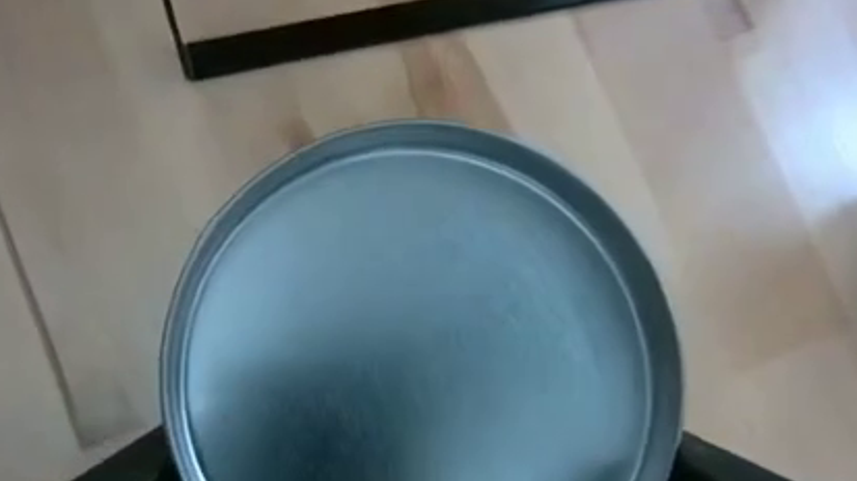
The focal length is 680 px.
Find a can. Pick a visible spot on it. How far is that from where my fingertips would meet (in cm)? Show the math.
Where the fingertips would meet: at (429, 451), depth ~ 10.9 cm
Can: at (420, 378), depth ~ 8.9 cm
Ahead = object depth - fingertip depth = 8.9 - 10.9 = -2.0 cm
Right of the fingertips ~ -0.3 cm
Down from the fingertips ~ -1.3 cm
Distance = sqrt(ahead**2 + right**2 + down**2) = sqrt((-2.0)**2 + (-0.3)**2 + (-1.3)**2) = 2.4 cm
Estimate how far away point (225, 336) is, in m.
0.088
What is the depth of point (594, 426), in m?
0.088
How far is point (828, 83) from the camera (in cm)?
21.2
